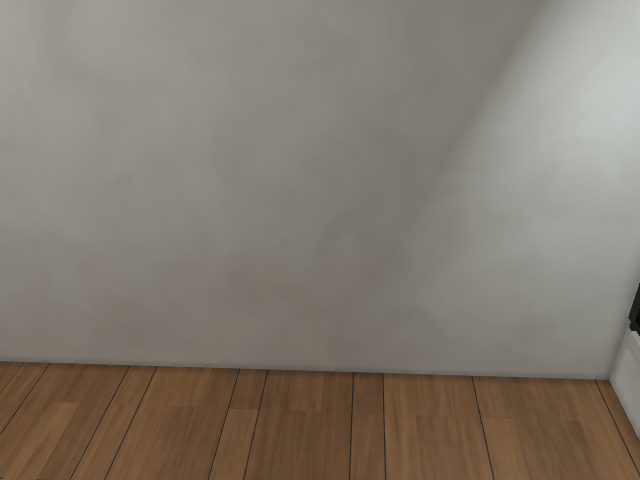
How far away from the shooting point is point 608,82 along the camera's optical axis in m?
1.683

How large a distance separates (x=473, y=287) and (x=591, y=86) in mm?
836

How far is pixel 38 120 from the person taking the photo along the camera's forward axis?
1903 millimetres

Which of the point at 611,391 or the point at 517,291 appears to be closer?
the point at 517,291

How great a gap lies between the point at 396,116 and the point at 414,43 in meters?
0.236

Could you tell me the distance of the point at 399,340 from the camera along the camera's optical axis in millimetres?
2305

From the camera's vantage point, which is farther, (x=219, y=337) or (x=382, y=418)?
(x=219, y=337)

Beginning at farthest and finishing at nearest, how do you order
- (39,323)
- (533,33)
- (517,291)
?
(39,323)
(517,291)
(533,33)

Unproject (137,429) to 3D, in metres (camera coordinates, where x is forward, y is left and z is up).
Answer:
(2.200, 0.744, -0.772)

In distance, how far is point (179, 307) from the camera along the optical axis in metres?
2.306

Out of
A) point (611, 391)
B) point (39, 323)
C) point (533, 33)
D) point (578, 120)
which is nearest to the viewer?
point (533, 33)

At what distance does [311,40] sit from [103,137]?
0.819 meters

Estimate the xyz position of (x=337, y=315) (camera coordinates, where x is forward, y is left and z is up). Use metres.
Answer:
(2.260, -0.073, -0.316)

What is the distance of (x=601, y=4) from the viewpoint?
5.151 feet

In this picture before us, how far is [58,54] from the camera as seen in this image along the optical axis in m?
1.774

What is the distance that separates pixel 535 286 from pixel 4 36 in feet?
6.817

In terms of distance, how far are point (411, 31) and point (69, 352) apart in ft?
6.681

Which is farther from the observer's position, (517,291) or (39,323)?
(39,323)

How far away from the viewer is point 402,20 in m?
1.636

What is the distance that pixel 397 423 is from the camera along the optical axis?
2176 millimetres

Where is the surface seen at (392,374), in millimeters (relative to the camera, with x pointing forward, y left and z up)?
(2404, -323, -599)

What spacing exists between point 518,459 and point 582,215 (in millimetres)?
932

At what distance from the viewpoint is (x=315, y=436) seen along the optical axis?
84.17 inches
